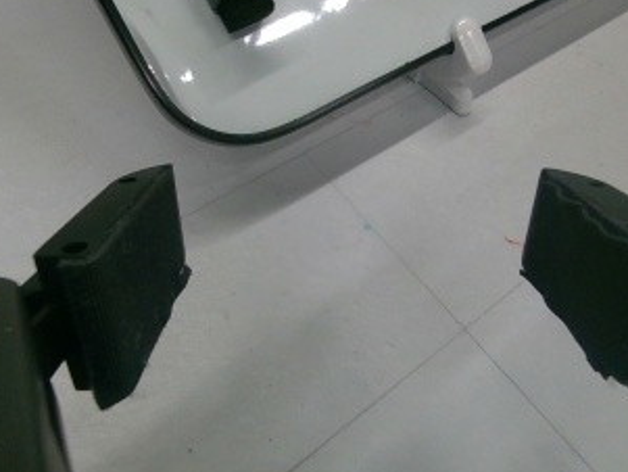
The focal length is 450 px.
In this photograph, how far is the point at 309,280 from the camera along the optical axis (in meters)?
0.16

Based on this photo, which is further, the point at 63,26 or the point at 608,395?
the point at 63,26

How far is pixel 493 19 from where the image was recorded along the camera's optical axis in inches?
7.23

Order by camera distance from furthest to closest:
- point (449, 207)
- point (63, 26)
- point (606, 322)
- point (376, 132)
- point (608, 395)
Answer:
point (63, 26) → point (376, 132) → point (449, 207) → point (608, 395) → point (606, 322)

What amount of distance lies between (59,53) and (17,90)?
0.093ft

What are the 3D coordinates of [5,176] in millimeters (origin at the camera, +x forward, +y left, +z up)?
(179, 120, 23)

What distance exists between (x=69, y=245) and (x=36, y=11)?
0.22 meters

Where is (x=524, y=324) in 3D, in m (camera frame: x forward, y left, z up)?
(0.148, -0.070, -0.029)

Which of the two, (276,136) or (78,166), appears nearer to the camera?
(276,136)

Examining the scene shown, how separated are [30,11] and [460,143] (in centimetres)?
22.4

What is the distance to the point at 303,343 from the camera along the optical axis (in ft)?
0.47

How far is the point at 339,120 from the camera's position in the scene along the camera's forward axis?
198 millimetres

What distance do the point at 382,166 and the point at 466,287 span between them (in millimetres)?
60

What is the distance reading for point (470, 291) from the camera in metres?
0.15

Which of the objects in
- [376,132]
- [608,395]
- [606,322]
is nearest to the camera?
[606,322]

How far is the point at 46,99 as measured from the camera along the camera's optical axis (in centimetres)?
20.2

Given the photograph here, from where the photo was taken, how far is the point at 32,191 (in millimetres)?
175

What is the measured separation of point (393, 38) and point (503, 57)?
0.09 meters

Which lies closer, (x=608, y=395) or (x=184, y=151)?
(x=608, y=395)

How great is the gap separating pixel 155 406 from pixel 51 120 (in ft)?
0.44

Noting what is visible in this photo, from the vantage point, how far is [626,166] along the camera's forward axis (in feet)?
0.61

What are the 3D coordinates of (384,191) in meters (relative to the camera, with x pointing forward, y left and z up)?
(0.177, -0.028, 0.018)

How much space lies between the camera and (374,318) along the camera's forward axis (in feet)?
0.49
